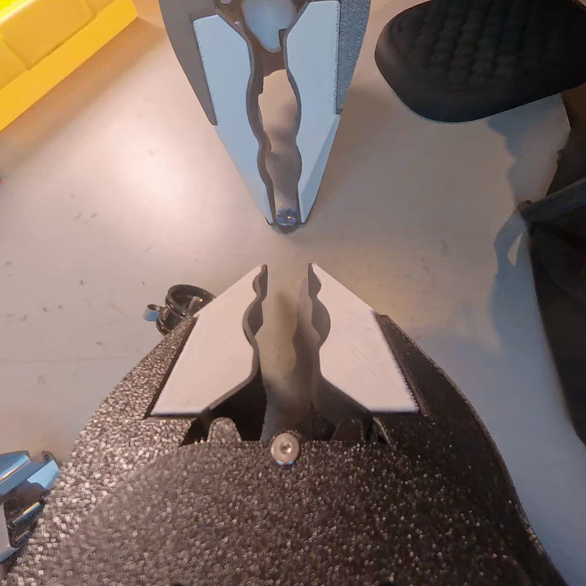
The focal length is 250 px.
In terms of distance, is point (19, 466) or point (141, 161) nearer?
point (19, 466)

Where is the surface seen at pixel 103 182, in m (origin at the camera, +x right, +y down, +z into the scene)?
(-0.150, -0.087, 0.195)

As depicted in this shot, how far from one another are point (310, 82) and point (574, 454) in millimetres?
236

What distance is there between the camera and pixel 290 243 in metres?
0.17

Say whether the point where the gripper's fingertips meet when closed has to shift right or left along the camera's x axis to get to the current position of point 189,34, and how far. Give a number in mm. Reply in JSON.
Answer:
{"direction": "left", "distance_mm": 49}

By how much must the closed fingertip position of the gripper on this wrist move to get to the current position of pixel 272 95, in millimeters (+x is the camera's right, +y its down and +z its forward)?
(-18, -161, 65)

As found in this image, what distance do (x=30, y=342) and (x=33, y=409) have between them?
0.137ft

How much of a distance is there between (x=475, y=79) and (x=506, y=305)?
0.569 feet

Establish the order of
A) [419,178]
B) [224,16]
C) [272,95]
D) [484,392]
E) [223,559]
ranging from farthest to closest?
1. [272,95]
2. [419,178]
3. [484,392]
4. [224,16]
5. [223,559]

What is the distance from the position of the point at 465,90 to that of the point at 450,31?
6.4 cm

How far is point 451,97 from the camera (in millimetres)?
189

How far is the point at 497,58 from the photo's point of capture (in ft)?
0.63

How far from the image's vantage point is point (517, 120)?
199 millimetres

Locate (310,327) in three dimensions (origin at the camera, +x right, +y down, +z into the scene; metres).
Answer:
(0.011, 0.022, 0.155)

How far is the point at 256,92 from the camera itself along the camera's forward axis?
0.14 metres

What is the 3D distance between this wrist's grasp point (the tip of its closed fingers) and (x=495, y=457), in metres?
0.12

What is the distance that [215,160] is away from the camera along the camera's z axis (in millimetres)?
199

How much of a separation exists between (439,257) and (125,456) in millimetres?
186

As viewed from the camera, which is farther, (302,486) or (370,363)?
(370,363)

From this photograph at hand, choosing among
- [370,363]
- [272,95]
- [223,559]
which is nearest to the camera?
[223,559]

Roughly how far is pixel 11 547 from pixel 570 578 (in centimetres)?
26.0

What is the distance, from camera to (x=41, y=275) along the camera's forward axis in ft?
0.56

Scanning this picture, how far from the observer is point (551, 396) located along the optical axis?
0.453 feet

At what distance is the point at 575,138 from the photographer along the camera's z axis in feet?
0.61

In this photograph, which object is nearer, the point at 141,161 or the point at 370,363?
the point at 370,363

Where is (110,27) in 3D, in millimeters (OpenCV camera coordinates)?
(-179, -260, 240)

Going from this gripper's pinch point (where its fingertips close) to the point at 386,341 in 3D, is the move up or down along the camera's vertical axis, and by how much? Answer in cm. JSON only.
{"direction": "down", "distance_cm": 3.1}
